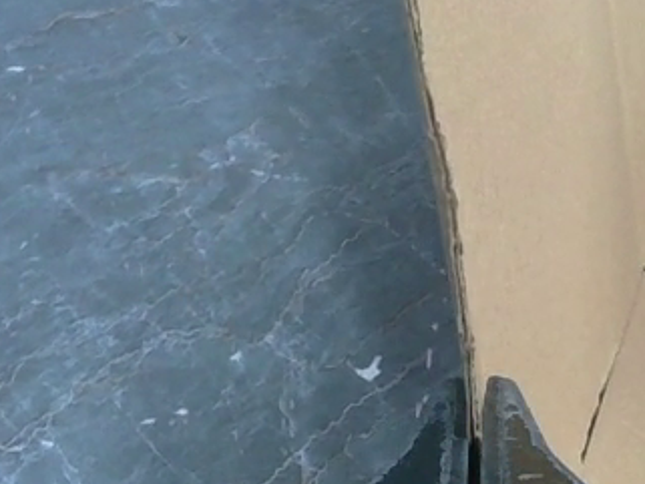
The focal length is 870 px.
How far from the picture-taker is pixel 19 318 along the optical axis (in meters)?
0.306

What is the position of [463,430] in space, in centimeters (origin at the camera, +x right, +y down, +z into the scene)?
(1.9, 2.6, 11.7)

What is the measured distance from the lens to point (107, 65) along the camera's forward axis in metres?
0.368

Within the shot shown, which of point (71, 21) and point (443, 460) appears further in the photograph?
point (71, 21)

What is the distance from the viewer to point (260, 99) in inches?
14.54

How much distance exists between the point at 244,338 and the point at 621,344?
141mm

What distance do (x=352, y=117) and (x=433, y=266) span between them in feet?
0.248

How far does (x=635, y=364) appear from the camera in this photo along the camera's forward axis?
0.314m

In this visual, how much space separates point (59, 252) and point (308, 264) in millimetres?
85

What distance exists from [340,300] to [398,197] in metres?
0.053

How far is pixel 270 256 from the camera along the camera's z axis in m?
0.331

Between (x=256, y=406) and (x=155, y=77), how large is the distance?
145 mm

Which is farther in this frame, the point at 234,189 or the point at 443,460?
the point at 234,189

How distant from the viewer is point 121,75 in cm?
36.6

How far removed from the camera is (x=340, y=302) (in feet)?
1.063

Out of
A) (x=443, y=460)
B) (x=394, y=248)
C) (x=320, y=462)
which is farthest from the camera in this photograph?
(x=394, y=248)

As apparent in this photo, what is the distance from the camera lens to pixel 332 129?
1.203ft

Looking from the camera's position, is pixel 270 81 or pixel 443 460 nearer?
pixel 443 460

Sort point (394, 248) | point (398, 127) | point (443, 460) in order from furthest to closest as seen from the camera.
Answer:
point (398, 127) > point (394, 248) > point (443, 460)

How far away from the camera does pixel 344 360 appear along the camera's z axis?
311 mm

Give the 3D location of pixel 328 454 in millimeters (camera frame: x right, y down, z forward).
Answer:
(3, 71, 293)

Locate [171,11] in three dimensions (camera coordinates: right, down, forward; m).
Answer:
(-0.060, -0.096, 0.388)

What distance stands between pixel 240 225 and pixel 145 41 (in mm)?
94
